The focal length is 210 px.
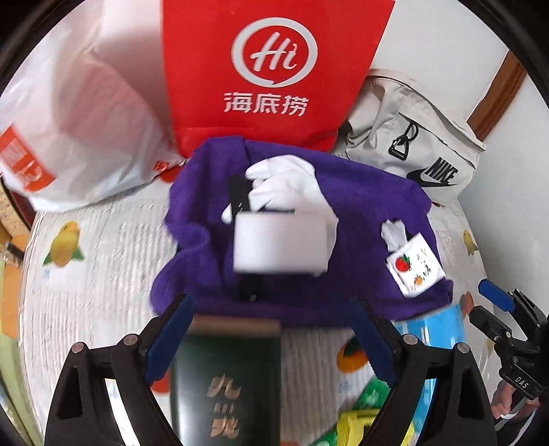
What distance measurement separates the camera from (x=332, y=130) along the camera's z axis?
0.254m

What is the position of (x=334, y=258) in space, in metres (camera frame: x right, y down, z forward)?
(0.073, 0.023, 0.235)

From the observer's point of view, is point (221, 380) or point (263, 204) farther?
point (263, 204)

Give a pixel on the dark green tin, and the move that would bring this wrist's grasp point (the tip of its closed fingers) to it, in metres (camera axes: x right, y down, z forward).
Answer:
(226, 384), offset (-0.029, 0.061, -0.018)

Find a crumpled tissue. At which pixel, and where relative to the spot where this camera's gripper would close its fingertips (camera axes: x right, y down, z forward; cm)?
[393, 233], offset (15.5, -4.1, 10.6)

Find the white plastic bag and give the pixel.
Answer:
(79, 130)

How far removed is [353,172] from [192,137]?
0.226 metres

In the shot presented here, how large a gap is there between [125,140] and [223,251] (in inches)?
6.57

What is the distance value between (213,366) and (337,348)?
137 millimetres

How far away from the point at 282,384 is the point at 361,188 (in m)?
0.277

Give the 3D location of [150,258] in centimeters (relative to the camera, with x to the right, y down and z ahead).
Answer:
(-12.9, 2.2, 19.9)

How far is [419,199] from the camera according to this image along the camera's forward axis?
27.7cm

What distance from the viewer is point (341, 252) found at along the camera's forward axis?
240 mm

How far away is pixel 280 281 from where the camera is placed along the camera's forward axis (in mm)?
210

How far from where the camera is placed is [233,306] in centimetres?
15.9

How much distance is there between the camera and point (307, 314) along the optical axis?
170 mm

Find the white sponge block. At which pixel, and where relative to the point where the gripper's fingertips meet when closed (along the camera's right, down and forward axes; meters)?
(279, 242), offset (0.007, -0.032, 0.045)

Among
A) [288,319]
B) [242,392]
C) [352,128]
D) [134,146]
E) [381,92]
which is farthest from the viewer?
[352,128]

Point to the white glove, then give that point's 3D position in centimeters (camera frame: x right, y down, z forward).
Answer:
(288,185), at (1.9, -5.8, 22.6)

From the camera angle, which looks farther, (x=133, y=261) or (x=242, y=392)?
(x=133, y=261)

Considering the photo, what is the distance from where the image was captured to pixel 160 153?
0.240 m

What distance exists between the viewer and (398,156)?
25.7 cm

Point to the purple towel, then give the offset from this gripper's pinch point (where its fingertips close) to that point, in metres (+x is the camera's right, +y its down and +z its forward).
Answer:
(360, 212), offset (0.124, -0.070, 0.142)
